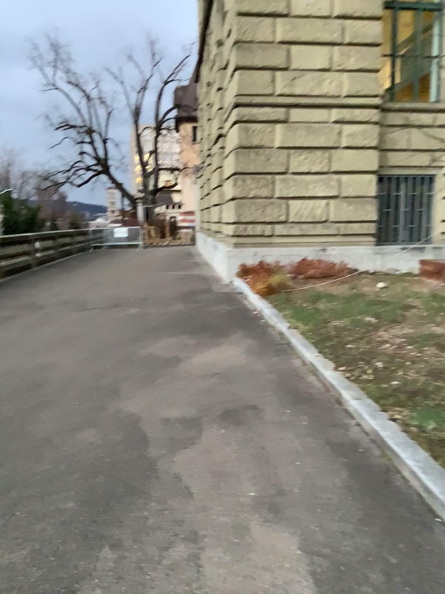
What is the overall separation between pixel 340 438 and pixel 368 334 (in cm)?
201

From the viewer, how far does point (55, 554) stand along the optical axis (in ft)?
6.93

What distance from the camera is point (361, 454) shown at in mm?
2924

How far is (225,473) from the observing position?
107 inches

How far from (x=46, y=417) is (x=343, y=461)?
2050 mm

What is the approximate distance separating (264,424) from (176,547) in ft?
4.22

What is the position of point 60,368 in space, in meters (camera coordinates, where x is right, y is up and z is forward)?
(-1.48, -0.72, 4.51)

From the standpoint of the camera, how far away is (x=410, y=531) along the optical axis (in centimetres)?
223

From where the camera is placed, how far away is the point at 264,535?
2.21 m

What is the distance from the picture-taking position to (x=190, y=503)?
2453 mm

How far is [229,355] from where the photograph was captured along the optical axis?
4812mm

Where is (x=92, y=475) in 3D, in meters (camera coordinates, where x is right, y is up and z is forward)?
(-0.71, -1.02, 2.71)

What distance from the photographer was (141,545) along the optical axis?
217 centimetres

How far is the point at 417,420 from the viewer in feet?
10.2

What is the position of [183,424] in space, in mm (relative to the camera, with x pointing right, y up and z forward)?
(-262, -912, 3336)

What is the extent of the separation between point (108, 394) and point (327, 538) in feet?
7.22
